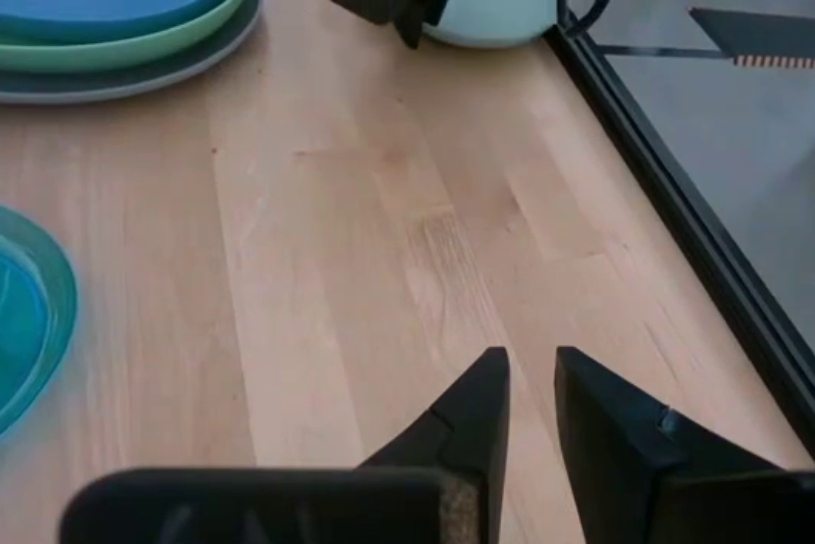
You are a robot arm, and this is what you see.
Please indicate whether the gripper jaws are to the right or left of the grey plate seen at x=14, y=87 in the image.
[A] right
[B] left
[A] right
Which side of the jaws is the blue plate seen at x=73, y=22 on in the picture, left or right?
[A] left
[B] right
[A] left
